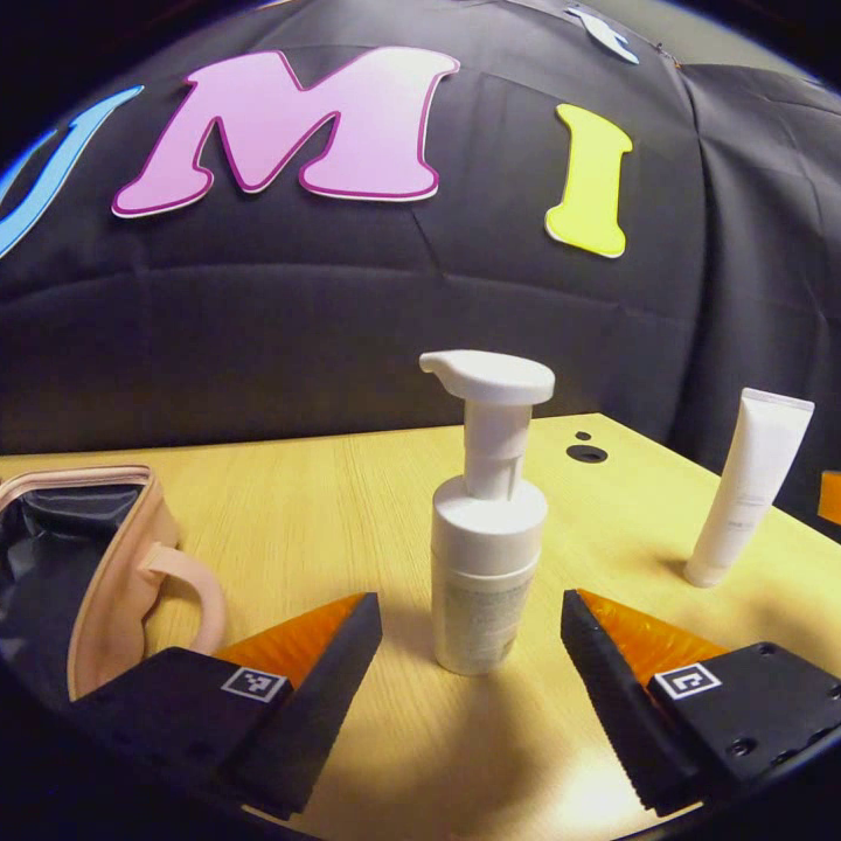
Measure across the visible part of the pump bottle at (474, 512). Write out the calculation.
True size ≈ 3.9 cm
Edges: (432, 514), (546, 509)
Size in pixels = √((546 - 432)² + (514 - 509)²) = 114 px
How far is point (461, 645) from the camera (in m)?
0.149
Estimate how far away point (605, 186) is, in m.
0.420
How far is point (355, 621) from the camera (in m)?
0.113
